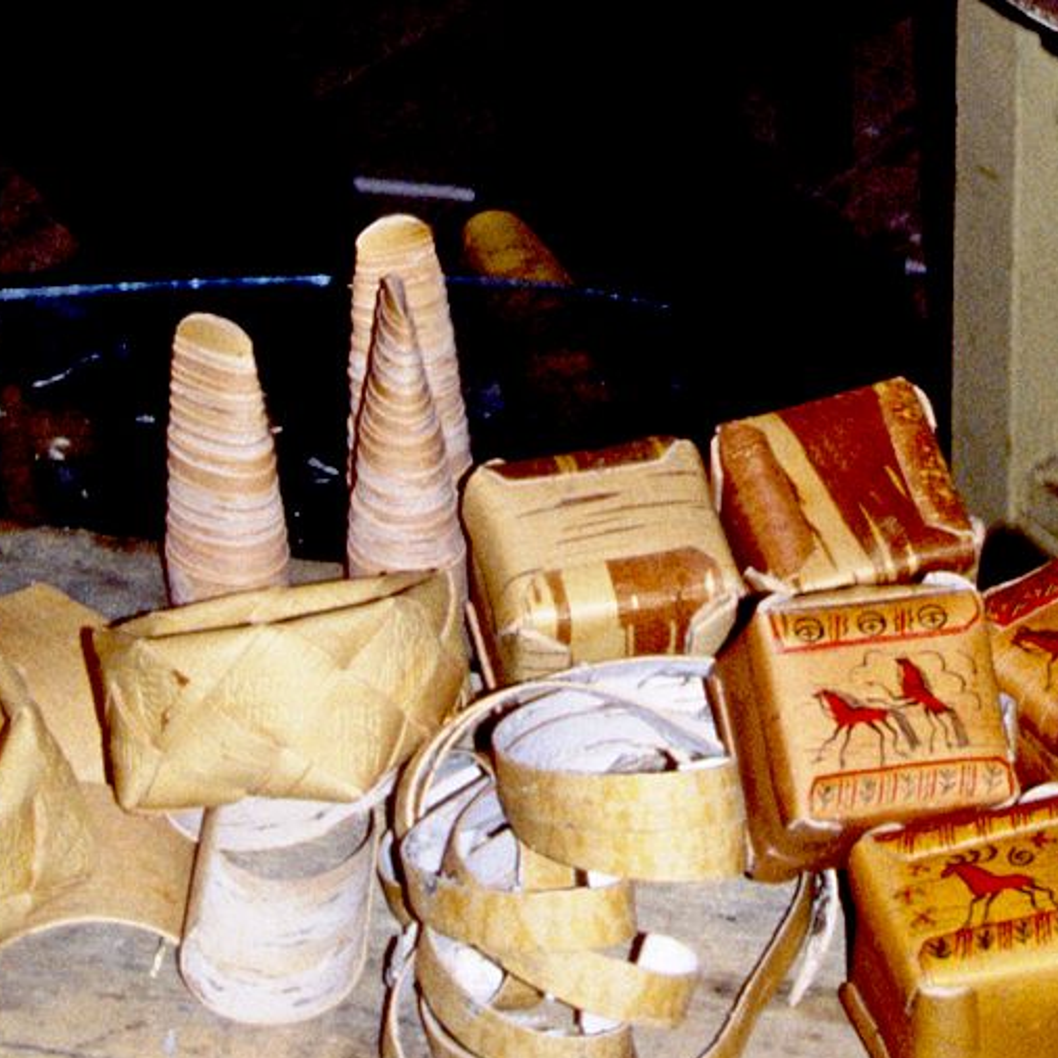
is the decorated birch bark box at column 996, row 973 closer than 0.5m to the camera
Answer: No
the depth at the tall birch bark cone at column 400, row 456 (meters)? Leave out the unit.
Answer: 1.35
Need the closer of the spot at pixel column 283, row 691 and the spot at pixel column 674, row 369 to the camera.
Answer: spot at pixel column 283, row 691
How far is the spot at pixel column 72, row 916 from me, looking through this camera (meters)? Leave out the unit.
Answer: 1.33
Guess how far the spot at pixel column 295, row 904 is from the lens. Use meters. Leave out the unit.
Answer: 1.29
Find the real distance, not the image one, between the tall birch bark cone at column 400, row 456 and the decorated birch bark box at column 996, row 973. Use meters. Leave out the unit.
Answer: 0.32
